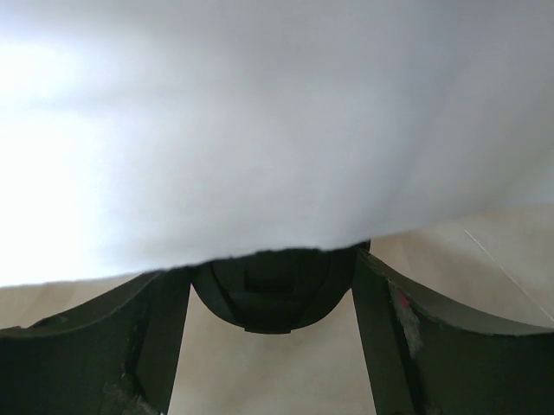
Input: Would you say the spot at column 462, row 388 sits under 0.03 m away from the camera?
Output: No.
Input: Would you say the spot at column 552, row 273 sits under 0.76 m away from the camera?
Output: Yes.
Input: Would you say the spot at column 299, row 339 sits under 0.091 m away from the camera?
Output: No.
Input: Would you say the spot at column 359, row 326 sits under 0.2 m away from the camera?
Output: Yes.
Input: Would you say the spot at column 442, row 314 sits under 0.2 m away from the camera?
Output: Yes.
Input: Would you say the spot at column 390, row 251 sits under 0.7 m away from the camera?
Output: Yes.
